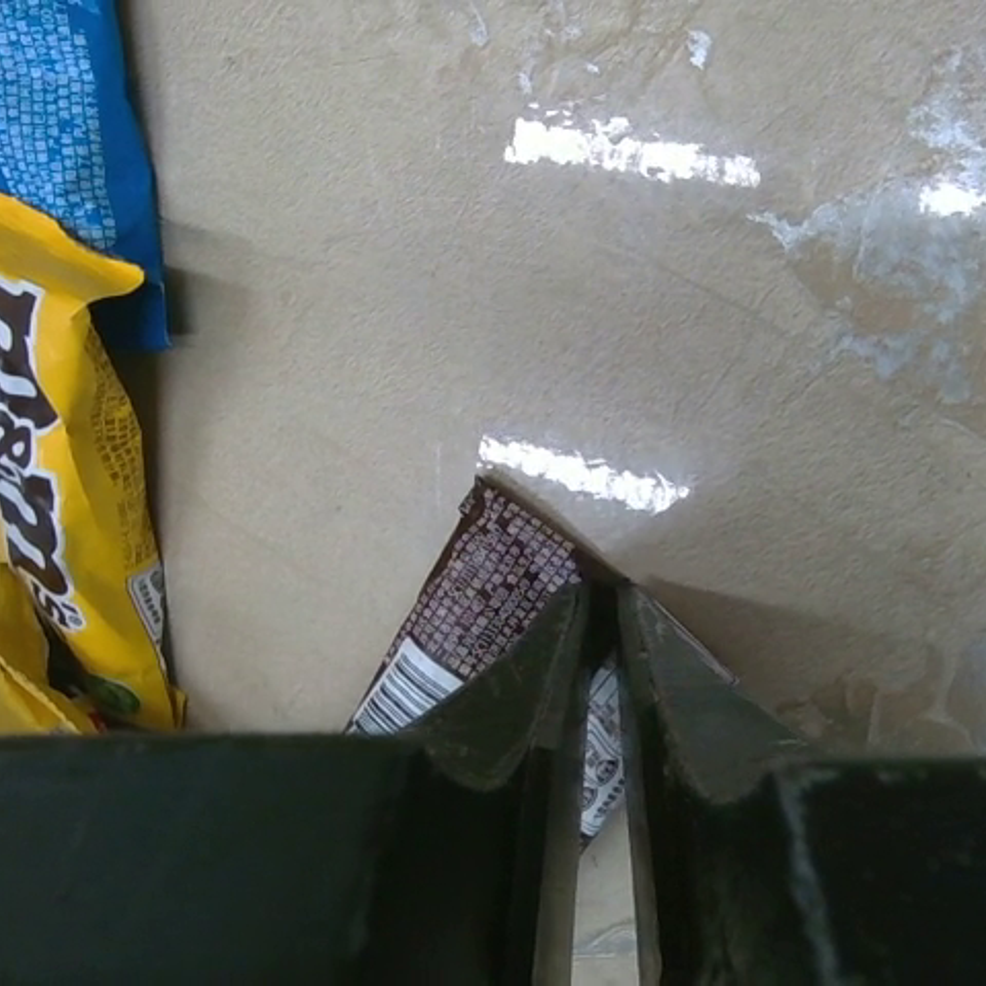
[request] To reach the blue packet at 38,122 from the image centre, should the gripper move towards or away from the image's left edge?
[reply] towards
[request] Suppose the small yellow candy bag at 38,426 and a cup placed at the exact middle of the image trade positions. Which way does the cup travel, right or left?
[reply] left
